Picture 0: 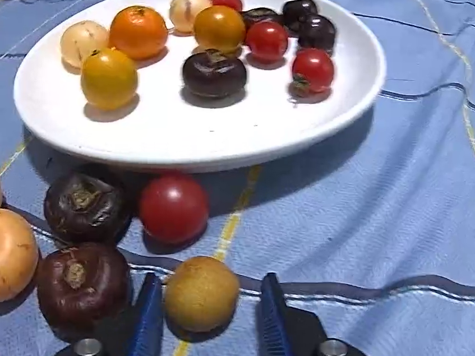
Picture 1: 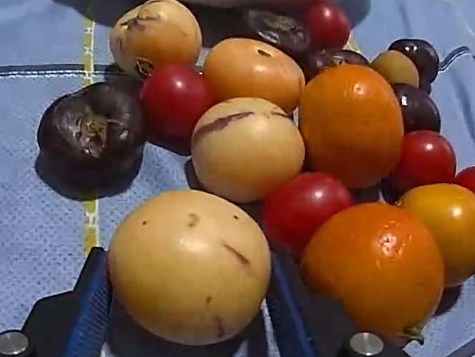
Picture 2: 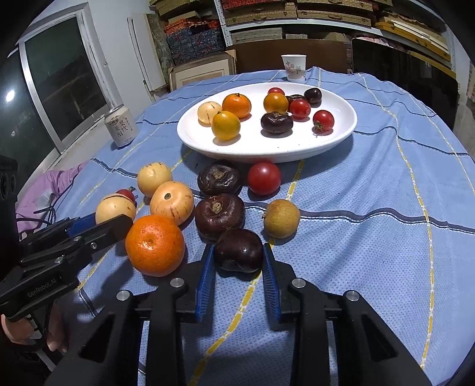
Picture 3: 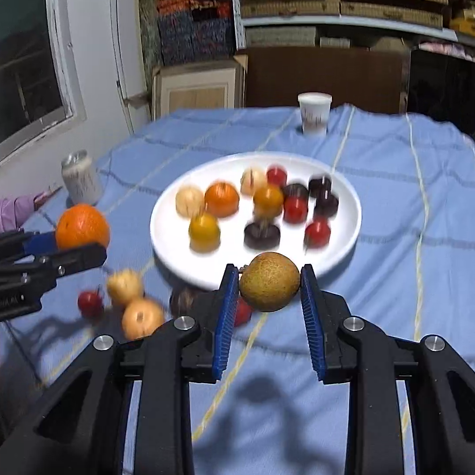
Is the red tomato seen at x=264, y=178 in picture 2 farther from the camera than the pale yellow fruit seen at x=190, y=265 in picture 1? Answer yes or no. Yes.
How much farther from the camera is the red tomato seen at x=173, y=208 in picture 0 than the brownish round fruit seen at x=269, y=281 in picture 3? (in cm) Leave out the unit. 2.7
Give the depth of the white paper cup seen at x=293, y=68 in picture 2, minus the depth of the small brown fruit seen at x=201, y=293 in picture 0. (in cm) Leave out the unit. 27.7
